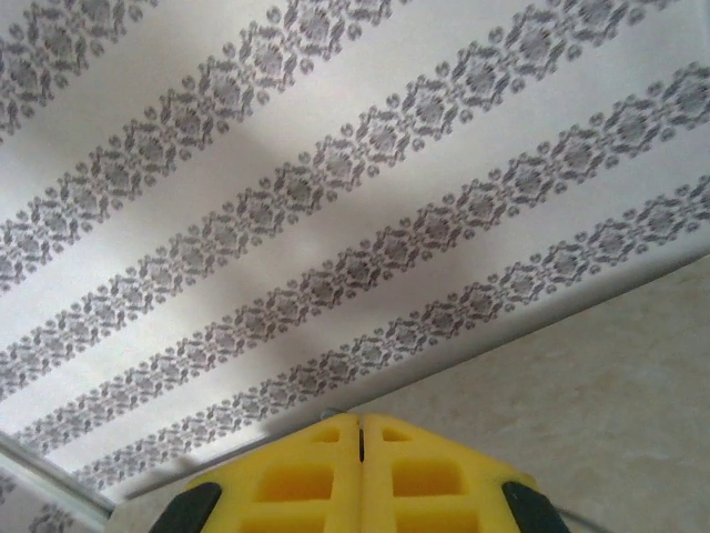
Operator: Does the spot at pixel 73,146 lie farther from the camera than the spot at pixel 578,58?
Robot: Yes
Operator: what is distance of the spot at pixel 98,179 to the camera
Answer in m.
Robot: 0.534
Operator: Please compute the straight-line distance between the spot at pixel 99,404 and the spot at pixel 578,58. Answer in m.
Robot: 0.861
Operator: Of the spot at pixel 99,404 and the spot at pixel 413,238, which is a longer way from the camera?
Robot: spot at pixel 99,404
